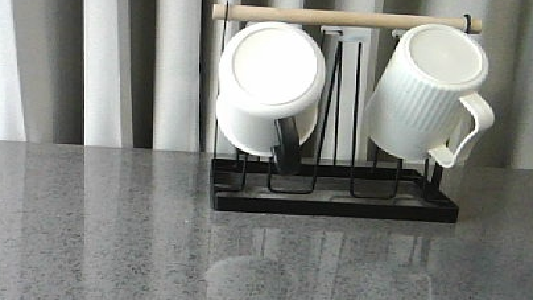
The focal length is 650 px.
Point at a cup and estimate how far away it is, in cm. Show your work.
Position in the image: (434, 73)
Edge pixels: (406, 159), (469, 37)
Apparent size = √((469 − 406)² + (159 − 37)²) = 137 px
True size ≈ 11.7 cm
Distance from the camera = focal length × true size / apparent size = 650 × 11.7 / 137 = 55.5 cm
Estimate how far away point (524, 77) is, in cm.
79.2
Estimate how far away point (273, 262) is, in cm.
48.0
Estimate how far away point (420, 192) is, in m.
0.659
